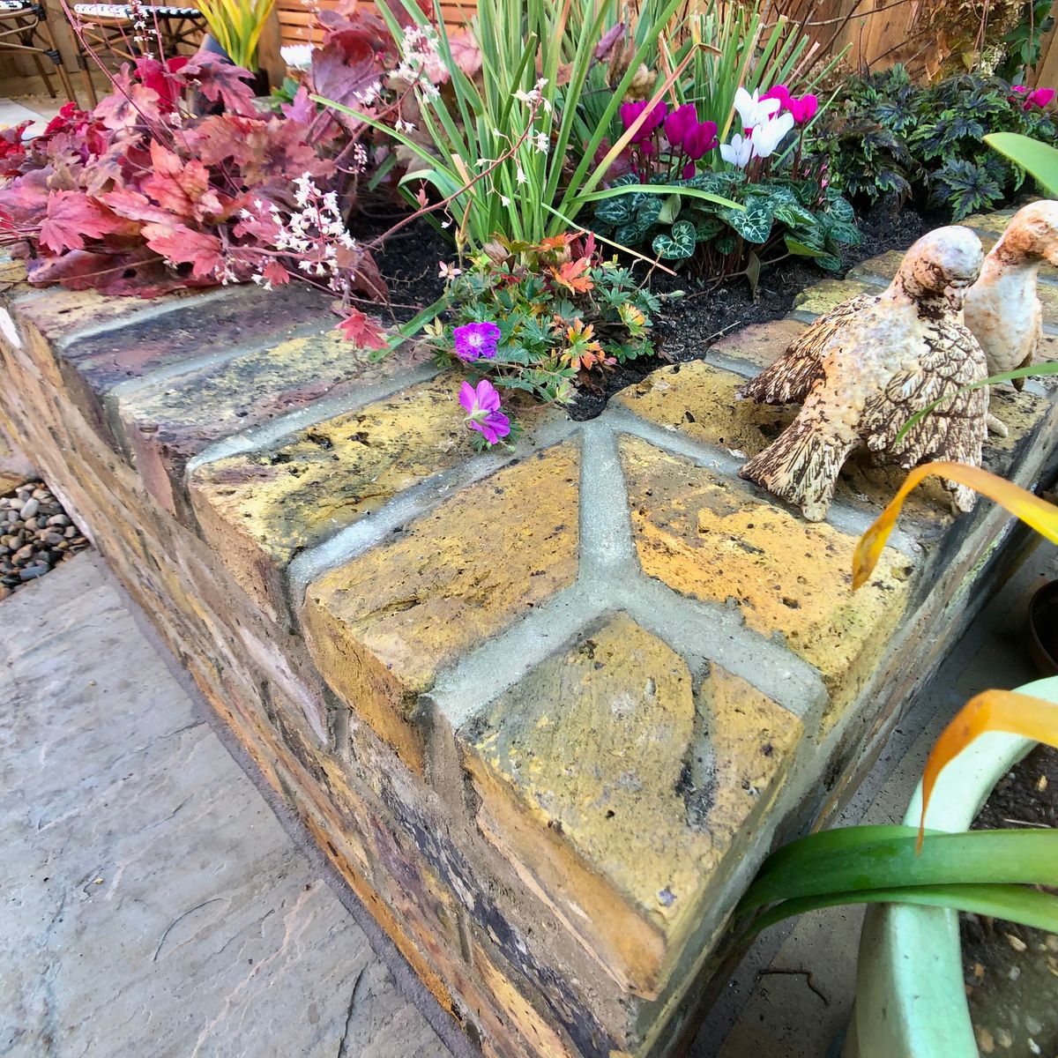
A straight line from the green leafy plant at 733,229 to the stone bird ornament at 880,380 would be 39.3 centimeters long.
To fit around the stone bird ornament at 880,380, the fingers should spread 12.6 centimeters.
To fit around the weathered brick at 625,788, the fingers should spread 14.5 centimeters.
